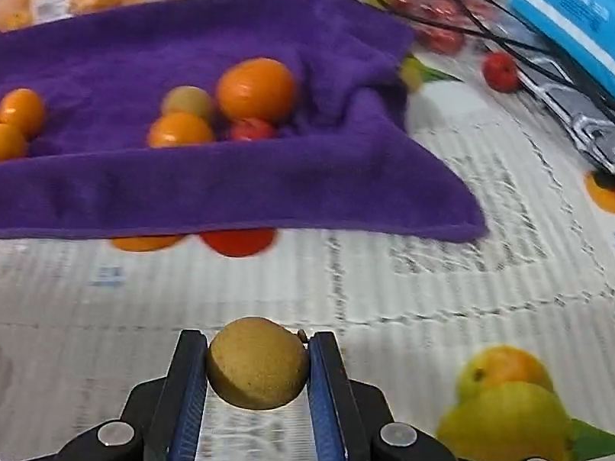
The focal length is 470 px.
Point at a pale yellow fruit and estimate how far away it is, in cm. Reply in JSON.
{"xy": [258, 362], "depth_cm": 10.5}
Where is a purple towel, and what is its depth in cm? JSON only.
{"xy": [343, 163], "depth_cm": 18.8}
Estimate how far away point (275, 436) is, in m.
0.144
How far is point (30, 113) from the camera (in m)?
0.262
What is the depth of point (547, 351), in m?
0.151
